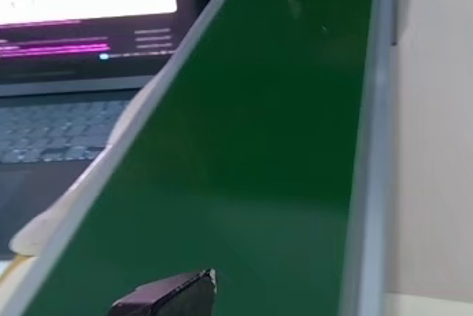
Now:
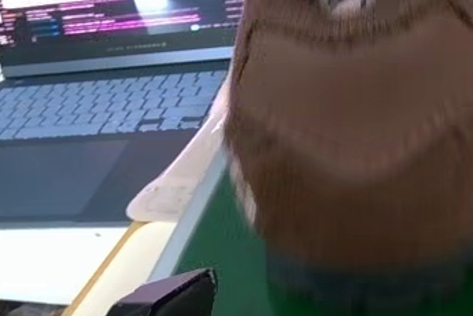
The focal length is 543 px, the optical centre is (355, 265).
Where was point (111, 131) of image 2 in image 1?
[12, 160]
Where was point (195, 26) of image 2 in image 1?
[104, 55]
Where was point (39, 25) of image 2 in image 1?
out of view
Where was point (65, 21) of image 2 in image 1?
out of view
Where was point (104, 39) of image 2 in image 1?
[7, 65]
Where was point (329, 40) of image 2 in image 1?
moved
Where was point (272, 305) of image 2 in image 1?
out of view
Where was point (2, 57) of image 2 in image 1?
out of view
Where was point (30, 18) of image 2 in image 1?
out of view
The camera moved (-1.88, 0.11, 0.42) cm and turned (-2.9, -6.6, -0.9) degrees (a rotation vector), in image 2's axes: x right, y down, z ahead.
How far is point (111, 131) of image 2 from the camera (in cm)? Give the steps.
Match in image 1: (12, 160)
Lens distortion: too large to triangulate
Depth by eye ≈ 41.4 cm
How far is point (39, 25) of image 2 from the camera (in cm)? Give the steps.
Match in image 1: out of view, so can't triangulate
Depth by eye ≈ 47.3 cm
